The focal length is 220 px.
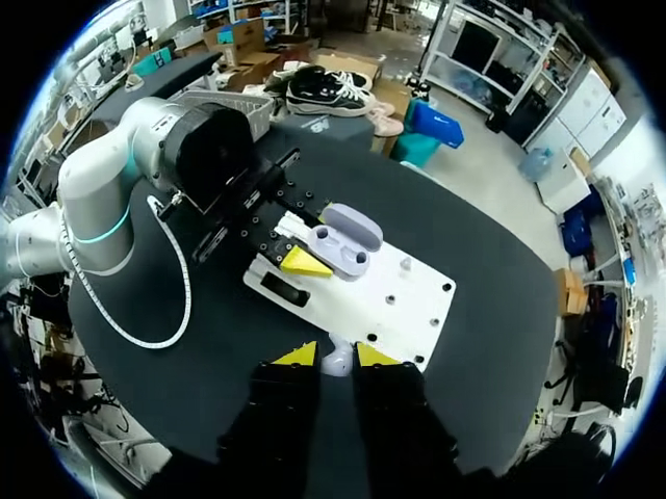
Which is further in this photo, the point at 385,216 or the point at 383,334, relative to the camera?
the point at 385,216

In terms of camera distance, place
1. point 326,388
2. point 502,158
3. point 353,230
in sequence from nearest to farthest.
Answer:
point 353,230
point 326,388
point 502,158

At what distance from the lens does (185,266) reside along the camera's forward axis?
29.0 centimetres

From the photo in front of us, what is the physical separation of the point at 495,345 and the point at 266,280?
40.7cm

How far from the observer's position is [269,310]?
11.56 inches

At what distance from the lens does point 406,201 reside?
377 millimetres

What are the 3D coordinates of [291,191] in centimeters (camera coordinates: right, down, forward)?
(-3.8, -5.9, 17.6)

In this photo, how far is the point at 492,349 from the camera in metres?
0.303

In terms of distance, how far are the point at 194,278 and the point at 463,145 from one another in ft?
7.476

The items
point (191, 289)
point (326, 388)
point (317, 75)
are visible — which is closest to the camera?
point (326, 388)

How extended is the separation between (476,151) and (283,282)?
89.16 inches

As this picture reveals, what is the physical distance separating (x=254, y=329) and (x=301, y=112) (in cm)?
66.0

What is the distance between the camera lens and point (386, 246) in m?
0.335

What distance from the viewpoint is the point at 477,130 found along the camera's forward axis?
179.8cm

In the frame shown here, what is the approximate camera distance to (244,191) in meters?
0.163

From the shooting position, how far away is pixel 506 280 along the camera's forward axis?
1.149 feet

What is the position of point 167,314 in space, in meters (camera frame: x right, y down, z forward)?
(-0.276, 0.087, 0.270)

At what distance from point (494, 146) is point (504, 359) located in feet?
8.359

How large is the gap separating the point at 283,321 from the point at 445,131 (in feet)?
4.381

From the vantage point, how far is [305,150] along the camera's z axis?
39.7cm

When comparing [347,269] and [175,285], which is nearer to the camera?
[347,269]

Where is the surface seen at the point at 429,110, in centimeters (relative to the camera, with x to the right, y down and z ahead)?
(56.2, -92.3, 102.8)
